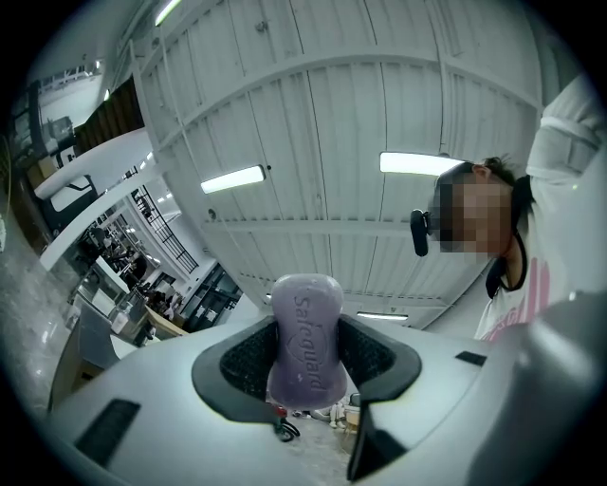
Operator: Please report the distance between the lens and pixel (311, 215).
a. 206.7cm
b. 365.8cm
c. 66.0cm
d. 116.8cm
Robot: a.
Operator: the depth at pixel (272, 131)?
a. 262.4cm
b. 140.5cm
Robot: b.
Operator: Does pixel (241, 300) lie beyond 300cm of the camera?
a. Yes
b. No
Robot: a.
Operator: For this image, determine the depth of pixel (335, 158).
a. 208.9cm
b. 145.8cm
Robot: b.
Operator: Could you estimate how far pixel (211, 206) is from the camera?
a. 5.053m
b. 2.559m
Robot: b.
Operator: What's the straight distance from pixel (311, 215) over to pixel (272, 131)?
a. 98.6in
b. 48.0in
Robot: b.
